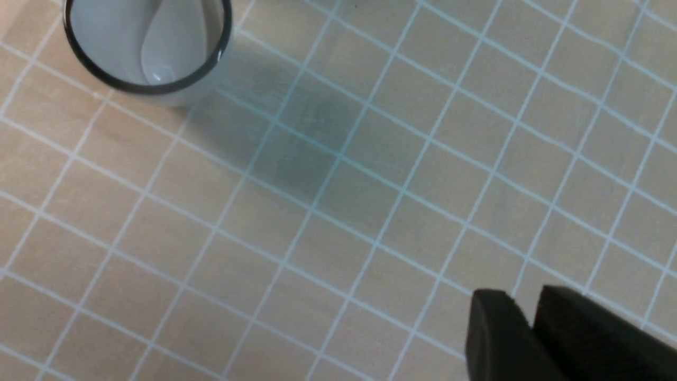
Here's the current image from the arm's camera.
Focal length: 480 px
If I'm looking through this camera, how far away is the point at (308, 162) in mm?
309 mm.
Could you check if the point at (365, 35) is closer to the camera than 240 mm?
No.
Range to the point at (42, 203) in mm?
289 mm.
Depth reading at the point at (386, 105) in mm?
318 mm.
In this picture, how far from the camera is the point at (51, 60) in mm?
293 mm.
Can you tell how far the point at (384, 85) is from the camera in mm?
319 mm.
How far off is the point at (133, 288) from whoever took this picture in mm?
293 mm.
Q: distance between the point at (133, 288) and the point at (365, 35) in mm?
217 mm.
